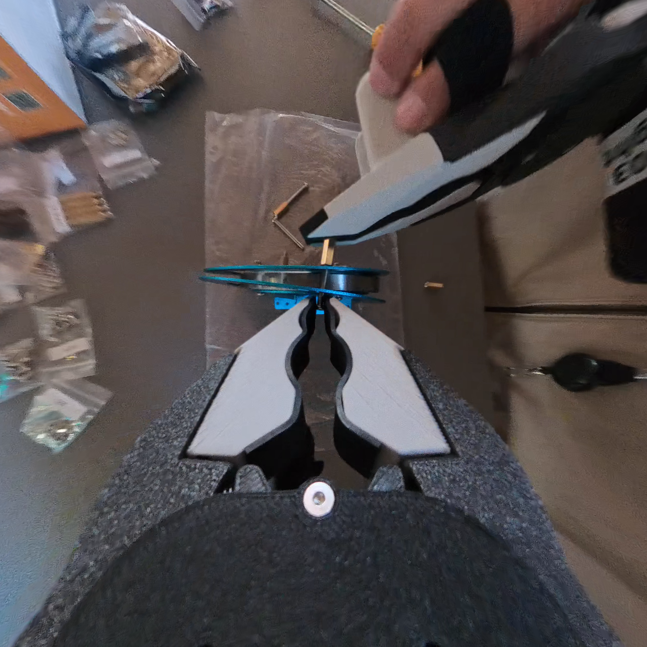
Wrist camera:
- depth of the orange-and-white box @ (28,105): 20.5 cm.
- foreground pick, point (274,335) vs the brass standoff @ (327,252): Point (274,335).
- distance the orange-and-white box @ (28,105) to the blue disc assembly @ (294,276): 26.0 cm.
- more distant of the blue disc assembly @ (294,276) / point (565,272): Point (565,272).
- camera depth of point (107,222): 23.2 cm.
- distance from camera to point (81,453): 21.4 cm.
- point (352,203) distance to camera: 11.7 cm.
